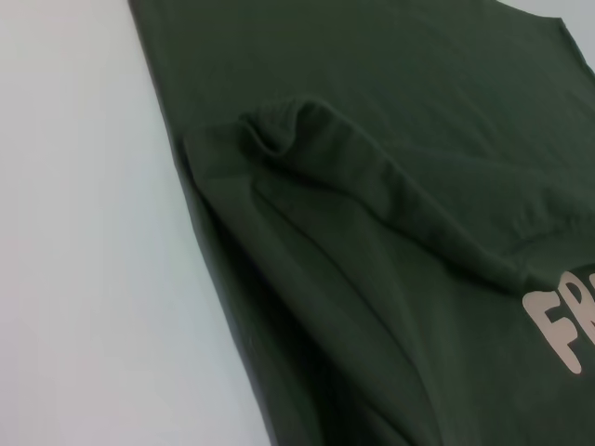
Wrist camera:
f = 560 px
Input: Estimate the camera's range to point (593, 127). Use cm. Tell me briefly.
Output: 53.1 cm, roughly.
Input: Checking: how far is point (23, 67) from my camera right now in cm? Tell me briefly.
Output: 23.9 cm or so.
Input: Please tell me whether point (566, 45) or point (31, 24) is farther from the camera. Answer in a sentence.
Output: I think point (566, 45).
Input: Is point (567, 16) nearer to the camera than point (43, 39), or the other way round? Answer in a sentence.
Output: Point (43, 39) is nearer.
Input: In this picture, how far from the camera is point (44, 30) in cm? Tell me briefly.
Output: 25.8 cm or so.
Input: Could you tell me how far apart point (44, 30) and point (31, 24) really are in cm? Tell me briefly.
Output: Somewhere around 0.6 cm.
